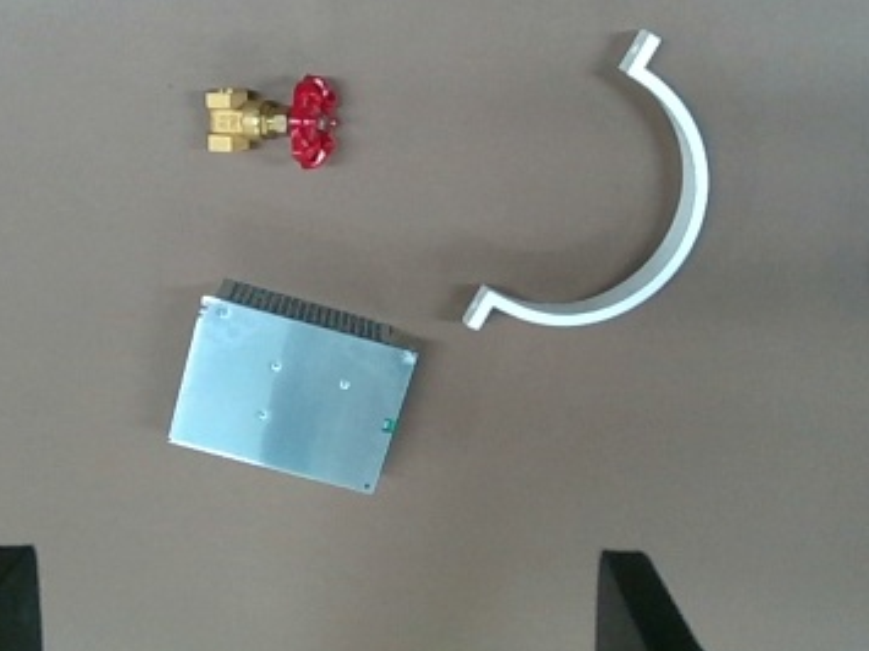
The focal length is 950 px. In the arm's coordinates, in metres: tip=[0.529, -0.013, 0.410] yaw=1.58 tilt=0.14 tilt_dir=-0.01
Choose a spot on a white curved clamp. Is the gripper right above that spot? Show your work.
White curved clamp: at (649, 280)
Going straight down, the gripper lands at: (360, 187)
Gap right in the image ≈ 0.169 m
Gap up in the image ≈ -0.055 m
Image right, in the arm's axes = (cos(yaw), sin(yaw)) = (cos(1.58), sin(1.58)) = (-0.009, 1.000)
Image up, in the arm's axes = (-sin(yaw), cos(yaw)) = (-1.000, -0.009)
Move = gap right * image right + gap up * image up = 0.169 * (-0.009, 1.000) + (-0.055) * (-1.000, -0.009) = (0.053, 0.169) m
New position = tip + move = (0.529, -0.013) + (0.053, 0.169) = (0.582, 0.156) m
Distance to move = sqrt(0.053^2 + 0.169^2) = 0.177 m
Lined up (within 0.02 m)? 0.177 >= 0.02, so no
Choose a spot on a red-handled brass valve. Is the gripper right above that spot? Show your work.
Red-handled brass valve: at (241, 121)
Going straight down, the gripper lands at: (360, 187)
Gap right in the image ≈ -0.066 m
Gap up in the image ≈ 0.045 m
Image right, in the arm's axes = (cos(yaw), sin(yaw)) = (cos(1.58), sin(1.58)) = (-0.009, 1.000)
Image up, in the arm's axes = (-sin(yaw), cos(yaw)) = (-1.000, -0.009)
Move = gap right * image right + gap up * image up = -0.066 * (-0.009, 1.000) + 0.045 * (-1.000, -0.009) = (-0.044, -0.066) m
New position = tip + move = (0.529, -0.013) + (-0.044, -0.066) = (0.485, -0.079) m
Distance to move = sqrt((-0.044)^2 + (-0.066)^2) = 0.079 m
Lined up (within 0.02 m)? 0.079 >= 0.02, so no
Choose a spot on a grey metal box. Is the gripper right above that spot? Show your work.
Grey metal box: at (297, 385)
Going straight down, the gripper lands at: (360, 187)
Gap right in the image ≈ -0.040 m
Gap up in the image ≈ -0.111 m
Image right, in the arm's axes = (cos(yaw), sin(yaw)) = (cos(1.58), sin(1.58)) = (-0.009, 1.000)
Image up, in the arm's axes = (-sin(yaw), cos(yaw)) = (-1.000, -0.009)
Move = gap right * image right + gap up * image up = -0.040 * (-0.009, 1.000) + (-0.111) * (-1.000, -0.009) = (0.111, -0.039) m
New position = tip + move = (0.529, -0.013) + (0.111, -0.039) = (0.640, -0.052) m
Distance to move = sqrt(0.111^2 + (-0.039)^2) = 0.118 m
Lined up (within 0.02 m)? 0.118 >= 0.02, so no
